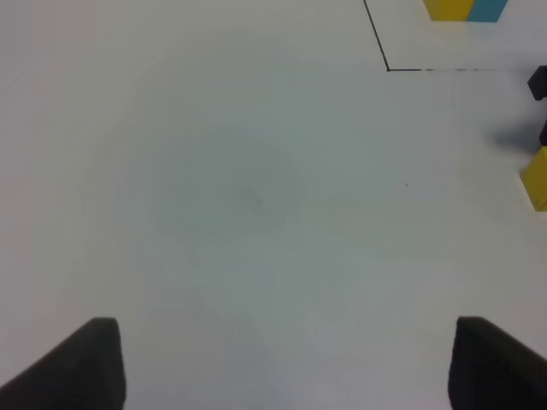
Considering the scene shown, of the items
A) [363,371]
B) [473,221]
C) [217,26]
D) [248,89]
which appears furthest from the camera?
[217,26]

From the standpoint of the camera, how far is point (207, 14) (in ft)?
1.806

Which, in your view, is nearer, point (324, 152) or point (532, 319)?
point (532, 319)

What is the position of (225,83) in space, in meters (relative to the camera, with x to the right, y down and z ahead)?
(-0.045, -0.113, 0.495)

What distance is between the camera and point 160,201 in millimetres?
414

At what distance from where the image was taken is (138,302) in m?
0.364

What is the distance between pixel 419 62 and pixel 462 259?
22.4 cm

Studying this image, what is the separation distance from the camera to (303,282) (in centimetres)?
38.3

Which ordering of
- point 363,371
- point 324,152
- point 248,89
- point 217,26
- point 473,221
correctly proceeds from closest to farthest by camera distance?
point 363,371 → point 473,221 → point 324,152 → point 248,89 → point 217,26

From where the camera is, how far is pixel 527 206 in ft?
1.431

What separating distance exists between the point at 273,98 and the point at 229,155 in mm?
80

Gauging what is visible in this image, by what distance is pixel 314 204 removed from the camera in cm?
42.3

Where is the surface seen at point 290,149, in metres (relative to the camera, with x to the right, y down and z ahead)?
(0.016, -0.047, 0.455)

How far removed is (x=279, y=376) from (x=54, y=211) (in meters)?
0.212

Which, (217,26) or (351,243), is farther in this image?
(217,26)

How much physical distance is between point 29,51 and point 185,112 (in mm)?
167

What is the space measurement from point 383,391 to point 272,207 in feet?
0.521

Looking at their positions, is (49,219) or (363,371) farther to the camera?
(49,219)

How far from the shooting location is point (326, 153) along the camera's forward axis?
0.455 metres

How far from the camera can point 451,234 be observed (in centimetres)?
41.6

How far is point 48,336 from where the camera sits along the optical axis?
1.136ft

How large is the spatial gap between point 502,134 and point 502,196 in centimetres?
7.3

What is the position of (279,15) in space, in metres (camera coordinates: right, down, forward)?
(0.008, -0.199, 0.557)
